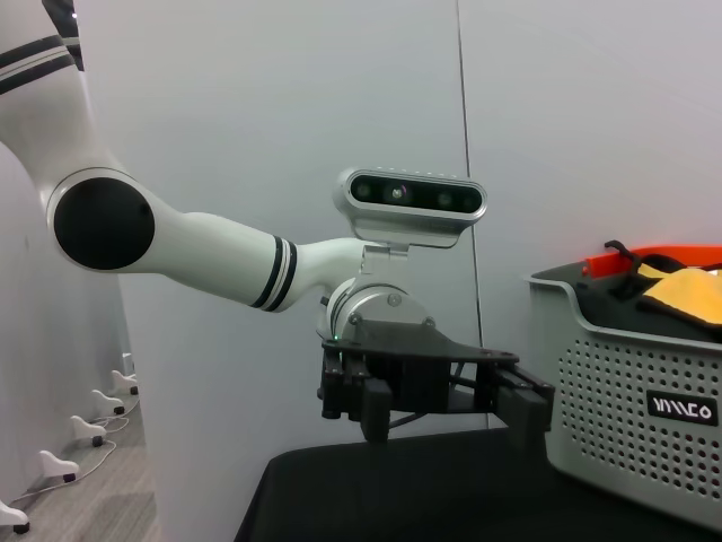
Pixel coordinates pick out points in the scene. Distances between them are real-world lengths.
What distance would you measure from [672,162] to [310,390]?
495 mm

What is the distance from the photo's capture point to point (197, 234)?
0.474 m

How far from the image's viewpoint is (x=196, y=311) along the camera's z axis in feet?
2.590

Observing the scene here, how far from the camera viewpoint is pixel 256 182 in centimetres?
76.9

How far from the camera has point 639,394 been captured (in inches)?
22.39

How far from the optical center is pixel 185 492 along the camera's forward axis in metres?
0.823

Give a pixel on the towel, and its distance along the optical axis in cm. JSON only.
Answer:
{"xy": [679, 288], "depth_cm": 59.7}

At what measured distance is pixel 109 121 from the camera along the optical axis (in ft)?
2.438

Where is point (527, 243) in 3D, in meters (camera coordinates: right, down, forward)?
(0.187, -0.034, 0.804)

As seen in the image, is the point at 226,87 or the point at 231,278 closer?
the point at 231,278

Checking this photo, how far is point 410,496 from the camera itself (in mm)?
671

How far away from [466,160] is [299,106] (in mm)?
199

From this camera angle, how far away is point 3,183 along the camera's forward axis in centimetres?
282.0

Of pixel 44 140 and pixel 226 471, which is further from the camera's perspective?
pixel 226 471

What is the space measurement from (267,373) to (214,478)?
0.471ft

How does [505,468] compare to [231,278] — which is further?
[505,468]

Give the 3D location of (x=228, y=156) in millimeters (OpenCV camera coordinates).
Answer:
(-156, -129, 761)

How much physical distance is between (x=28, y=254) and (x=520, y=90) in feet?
9.069
